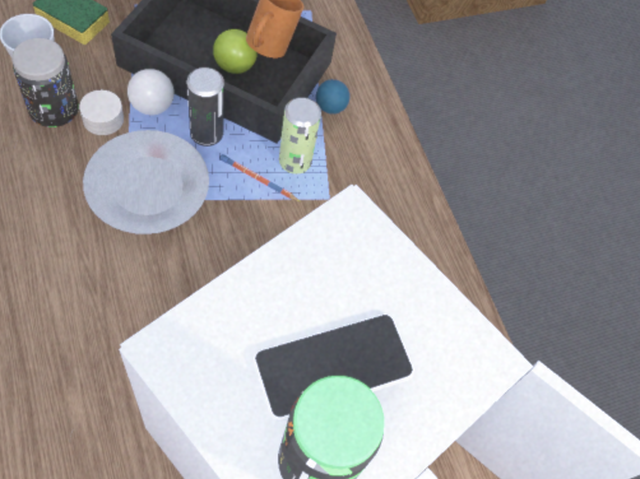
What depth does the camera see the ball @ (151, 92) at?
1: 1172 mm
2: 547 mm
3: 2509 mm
1: 1172 mm

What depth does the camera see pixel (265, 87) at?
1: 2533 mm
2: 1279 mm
2: 1279 mm

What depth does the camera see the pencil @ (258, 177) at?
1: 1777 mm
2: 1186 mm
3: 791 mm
2: 1186 mm

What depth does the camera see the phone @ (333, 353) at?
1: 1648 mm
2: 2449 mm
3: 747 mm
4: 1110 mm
3: 747 mm

